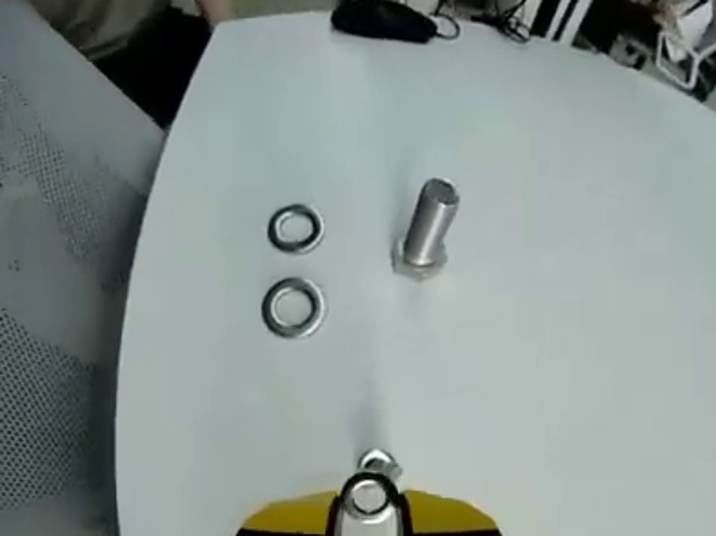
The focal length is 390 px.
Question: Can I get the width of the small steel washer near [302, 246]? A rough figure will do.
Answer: 4 centimeters

